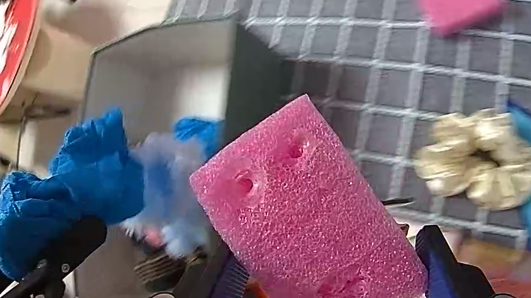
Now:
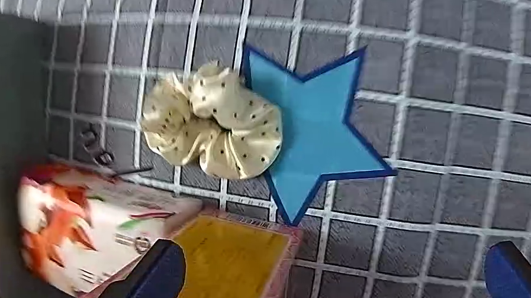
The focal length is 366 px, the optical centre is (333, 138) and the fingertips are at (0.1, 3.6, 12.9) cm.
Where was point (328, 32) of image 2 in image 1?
out of view
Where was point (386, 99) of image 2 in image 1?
out of view
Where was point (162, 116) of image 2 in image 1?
[454, 148]
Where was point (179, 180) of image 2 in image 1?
[441, 211]
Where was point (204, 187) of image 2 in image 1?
[462, 217]
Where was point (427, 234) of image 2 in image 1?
out of view
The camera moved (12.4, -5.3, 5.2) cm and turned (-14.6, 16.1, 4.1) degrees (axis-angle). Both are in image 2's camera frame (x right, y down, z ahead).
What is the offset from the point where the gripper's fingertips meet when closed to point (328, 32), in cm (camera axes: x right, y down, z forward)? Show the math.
In image 1: out of view, so can't triangulate
Depth ≈ 25.2 cm
Right of the camera ≈ -0.4 cm
Down from the camera ≈ -7.5 cm
From the fingertips = (right, down, depth) - fingertips = (-0.4, -7.5, 25.2) - (0.1, 3.6, 12.9) = (-0.5, -11.1, 12.3) cm
Is that point where the fingertips would close? no
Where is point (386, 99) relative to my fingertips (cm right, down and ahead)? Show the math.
In image 1: out of view, so can't triangulate
Depth ≈ 25.4 cm
Right of the camera = (x - centre x) * depth / focal length = (386 - 333) * 25.4 / 366 = 3.7 cm
Down from the camera = (y - centre y) * depth / focal length = (99 - 138) * 25.4 / 366 = -2.7 cm
From the fingertips = (right, down, depth) - fingertips = (3.7, -2.7, 25.4) - (0.1, 3.6, 12.9) = (3.6, -6.3, 12.5) cm
Is that point where the fingertips would close? no
